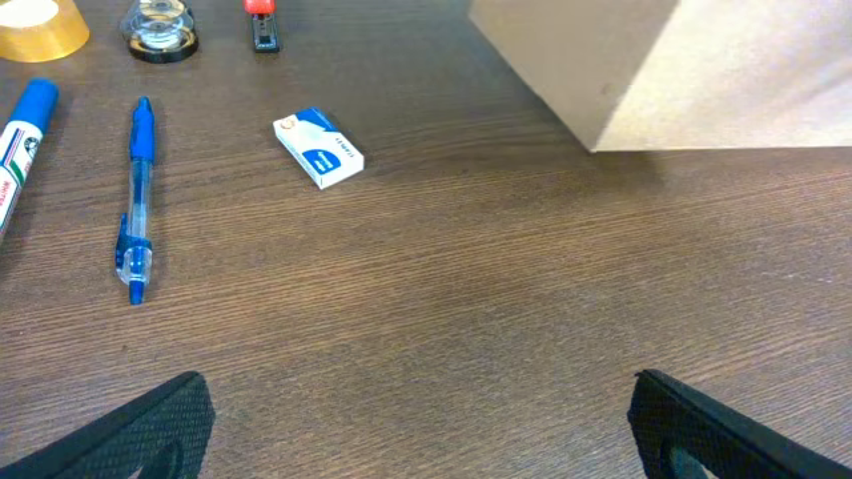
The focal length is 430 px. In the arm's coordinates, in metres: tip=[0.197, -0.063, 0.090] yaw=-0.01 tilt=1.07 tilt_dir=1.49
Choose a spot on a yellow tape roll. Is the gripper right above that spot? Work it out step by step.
Yellow tape roll: at (43, 24)
Going straight down, the gripper lands at: (386, 462)
Offset right in the image ≈ -0.238 m
Offset up in the image ≈ 0.242 m
Image right, in the arm's axes = (cos(yaw), sin(yaw)) = (cos(-0.01), sin(-0.01)) = (1.000, -0.010)
Image up, in the arm's axes = (-sin(yaw), cos(yaw)) = (0.010, 1.000)
Move = offset right * image right + offset up * image up = -0.238 * (1.000, -0.010) + 0.242 * (0.010, 1.000) = (-0.236, 0.244) m
New position = tip + move = (0.197, -0.063) + (-0.236, 0.244) = (-0.039, 0.181) m
Length of the move = sqrt((-0.236)^2 + 0.244^2) = 0.339 m
Lined up (within 0.02 m)? 0.339 >= 0.02, so no
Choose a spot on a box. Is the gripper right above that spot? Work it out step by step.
Box: at (329, 159)
Going straight down, the gripper lands at: (386, 462)
Offset right in the image ≈ -0.045 m
Offset up in the image ≈ 0.156 m
Image right, in the arm's axes = (cos(yaw), sin(yaw)) = (cos(-0.01), sin(-0.01)) = (1.000, -0.010)
Image up, in the arm's axes = (-sin(yaw), cos(yaw)) = (0.010, 1.000)
Move = offset right * image right + offset up * image up = -0.045 * (1.000, -0.010) + 0.156 * (0.010, 1.000) = (-0.043, 0.156) m
New position = tip + move = (0.197, -0.063) + (-0.043, 0.156) = (0.154, 0.093) m
Length of the move = sqrt((-0.043)^2 + 0.156^2) = 0.162 m
Lined up (within 0.02 m)? 0.162 >= 0.02, so no
